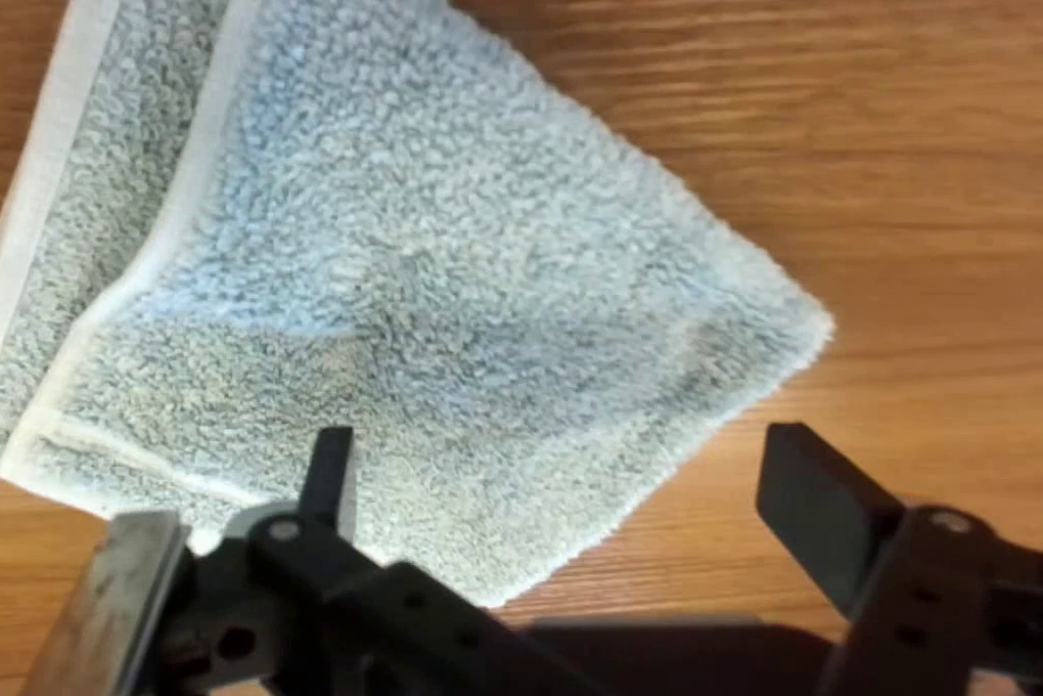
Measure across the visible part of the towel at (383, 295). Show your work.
Real size ≈ 18.0 cm
Endpoints: (16, 174), (737, 412)
Apparent size = √((737 − 16)² + (412 − 174)²) = 759 px
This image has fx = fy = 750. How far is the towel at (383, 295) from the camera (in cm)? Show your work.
Distance = focal length × real size / apparent size = 750 × 18.0 / 759 = 17.8 cm
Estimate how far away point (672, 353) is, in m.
0.189
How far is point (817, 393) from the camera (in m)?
0.216
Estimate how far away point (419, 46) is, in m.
0.143
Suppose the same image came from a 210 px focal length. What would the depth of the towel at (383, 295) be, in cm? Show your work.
Distance = focal length × real size / apparent size = 210 × 18.0 / 759 = 5.0 cm
